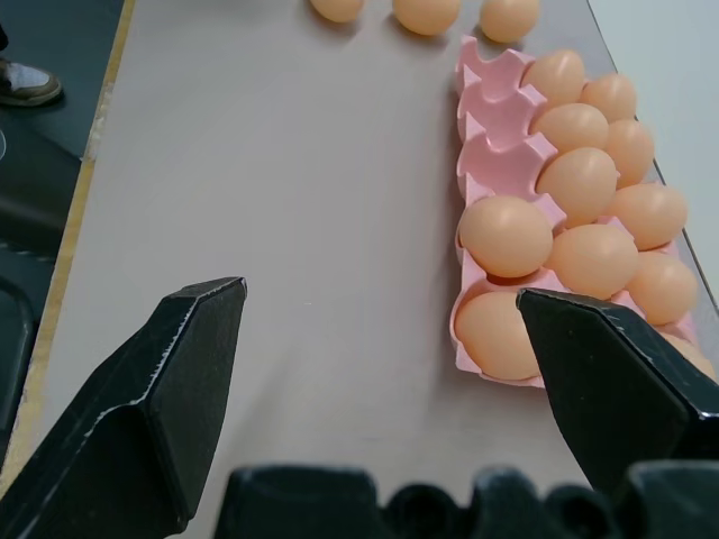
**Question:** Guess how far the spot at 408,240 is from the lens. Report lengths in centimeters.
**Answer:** 23.8 cm.

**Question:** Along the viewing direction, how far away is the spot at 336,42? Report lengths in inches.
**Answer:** 11.5 in.

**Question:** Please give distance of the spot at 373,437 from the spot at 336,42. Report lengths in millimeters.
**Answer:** 246 mm.

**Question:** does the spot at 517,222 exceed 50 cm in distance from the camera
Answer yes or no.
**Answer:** No.

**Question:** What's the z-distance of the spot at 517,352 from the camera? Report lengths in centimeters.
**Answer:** 18.3 cm.

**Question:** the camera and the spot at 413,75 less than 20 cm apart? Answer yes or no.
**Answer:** No.

